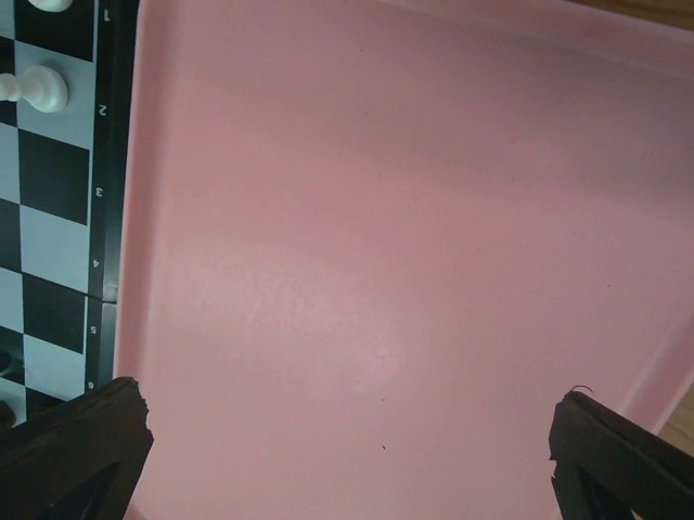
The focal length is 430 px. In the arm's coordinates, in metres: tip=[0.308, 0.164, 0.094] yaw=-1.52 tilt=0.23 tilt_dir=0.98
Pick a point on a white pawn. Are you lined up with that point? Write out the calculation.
White pawn: at (39, 86)
Going straight down, the gripper lands at: (390, 283)
Error right in the image ≈ -0.127 m
Error up in the image ≈ 0.075 m
Image right, in the arm's axes = (cos(yaw), sin(yaw)) = (cos(-1.52), sin(-1.52)) = (0.051, -0.999)
Image up, in the arm's axes = (-sin(yaw), cos(yaw)) = (0.999, 0.051)
Move = error right × image right + error up × image up = -0.127 × (0.051, -0.999) + 0.075 × (0.999, 0.051) = (0.068, 0.131) m
Goal = tip + move = (0.308, 0.164) + (0.068, 0.131) = (0.376, 0.295) m
Distance to move = √(0.068² + 0.131²) = 0.148 m
Lined up (within 0.02 m)? 0.148 ≥ 0.02, so no
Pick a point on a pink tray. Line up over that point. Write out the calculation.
Pink tray: at (410, 224)
Going straight down, the gripper lands at: (390, 283)
Error right in the image ≈ 0.006 m
Error up in the image ≈ 0.025 m
Image right, in the arm's axes = (cos(yaw), sin(yaw)) = (cos(-1.52), sin(-1.52)) = (0.051, -0.999)
Image up, in the arm's axes = (-sin(yaw), cos(yaw)) = (0.999, 0.051)
Move = error right × image right + error up × image up = 0.006 × (0.051, -0.999) + 0.025 × (0.999, 0.051) = (0.025, -0.005) m
Goal = tip + move = (0.308, 0.164) + (0.025, -0.005) = (0.333, 0.159) m
Distance to move = √(0.025² + (-0.005)²) = 0.025 m
Already lined up (within 0.02 m)? 0.025 ≥ 0.02, so no
